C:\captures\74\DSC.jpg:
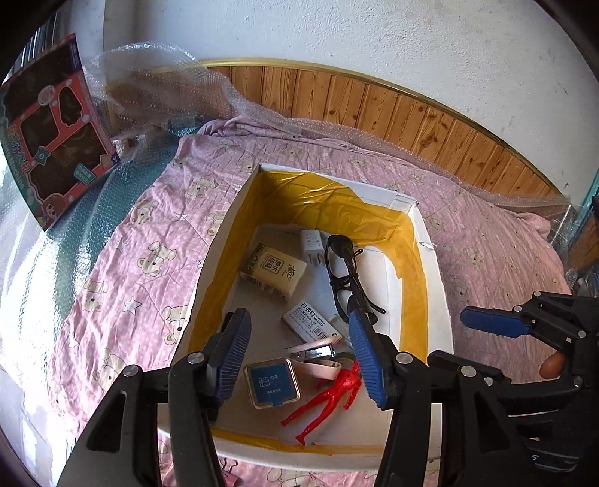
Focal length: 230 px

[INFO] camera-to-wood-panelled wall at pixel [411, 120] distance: 51.6 cm
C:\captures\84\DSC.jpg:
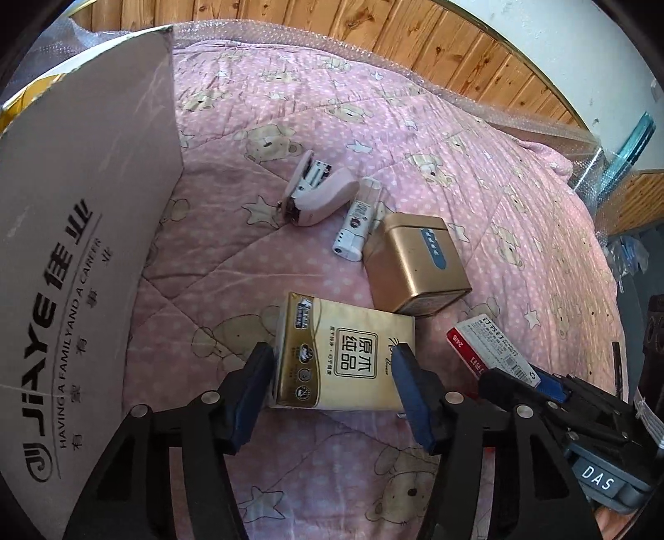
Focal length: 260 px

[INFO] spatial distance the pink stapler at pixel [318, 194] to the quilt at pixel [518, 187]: 39.7 cm
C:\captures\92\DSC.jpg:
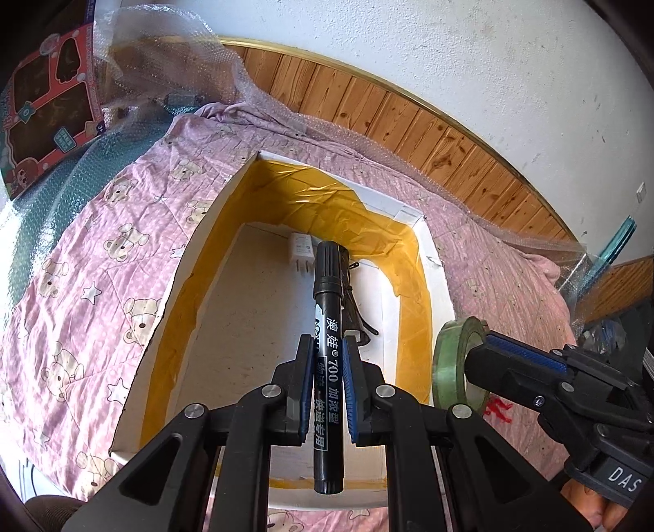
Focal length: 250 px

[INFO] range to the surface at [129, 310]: 21.4 cm
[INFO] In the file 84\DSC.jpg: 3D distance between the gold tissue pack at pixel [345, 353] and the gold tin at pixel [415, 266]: 5.7 cm
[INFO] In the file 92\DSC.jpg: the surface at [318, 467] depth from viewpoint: 8.9 cm
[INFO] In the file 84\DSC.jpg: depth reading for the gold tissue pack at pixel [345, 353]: 11.6 cm
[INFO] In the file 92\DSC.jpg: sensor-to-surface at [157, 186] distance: 32.5 cm
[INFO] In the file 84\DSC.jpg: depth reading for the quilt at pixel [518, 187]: 33.8 cm
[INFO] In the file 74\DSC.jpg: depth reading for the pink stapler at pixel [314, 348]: 24.6 cm
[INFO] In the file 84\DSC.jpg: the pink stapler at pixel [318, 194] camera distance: 16.3 cm
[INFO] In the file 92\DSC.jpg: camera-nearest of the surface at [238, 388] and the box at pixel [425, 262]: The surface at [238, 388]
